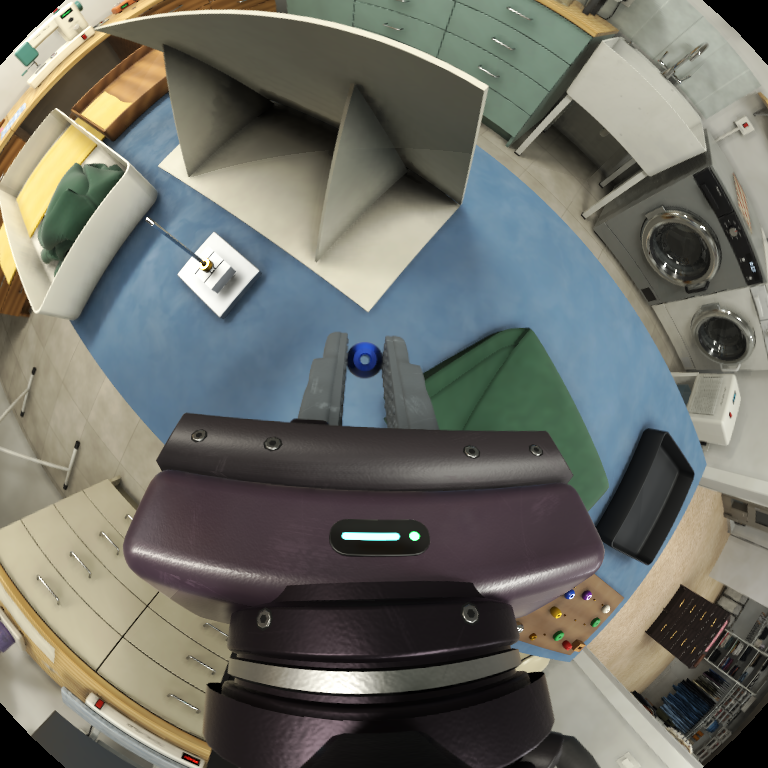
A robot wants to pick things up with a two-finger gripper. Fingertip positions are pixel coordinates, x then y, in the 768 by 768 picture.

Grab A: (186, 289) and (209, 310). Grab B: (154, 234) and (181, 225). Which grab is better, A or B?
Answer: B

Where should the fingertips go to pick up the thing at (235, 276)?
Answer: [[157, 246], [176, 223]]

